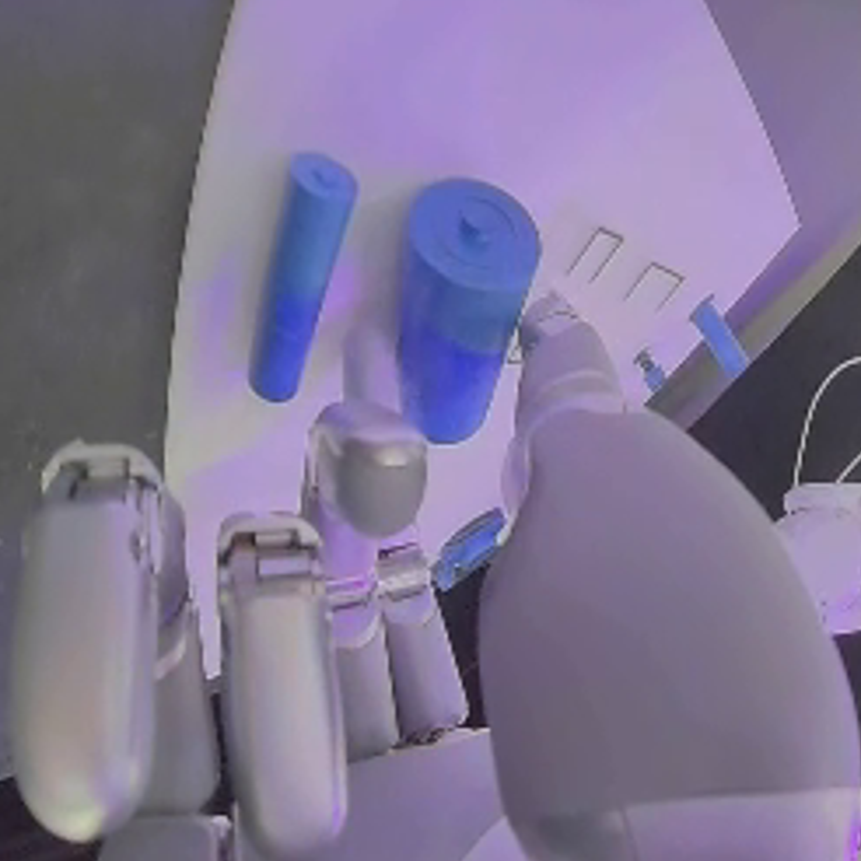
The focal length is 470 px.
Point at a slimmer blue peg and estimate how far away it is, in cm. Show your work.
Location: (295, 271)
Endpoints: (275, 402), (327, 159)
Apparent size = √((327 − 275)² + (402 − 159)²) = 249 px
True size ≈ 4.9 cm
Depth = focal length × true size / apparent size = 470 × 4.9 / 249 = 9.2 cm
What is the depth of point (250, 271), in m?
0.097
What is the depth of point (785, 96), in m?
0.162
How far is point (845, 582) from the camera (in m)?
0.320
